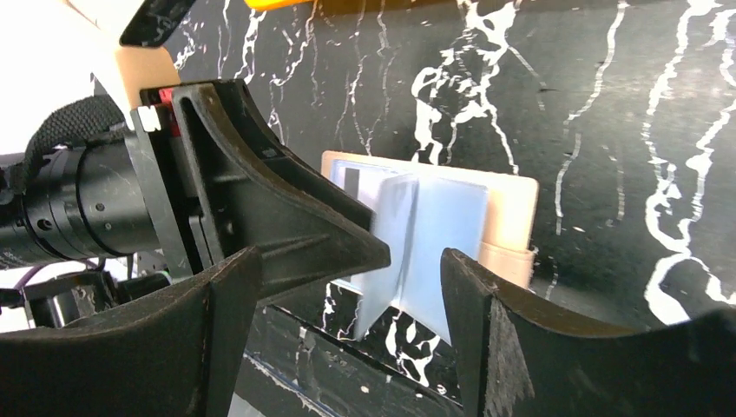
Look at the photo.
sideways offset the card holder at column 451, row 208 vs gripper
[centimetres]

Best guess: 6.0 cm to the right.

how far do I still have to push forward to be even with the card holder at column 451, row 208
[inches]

2.7 in ahead.

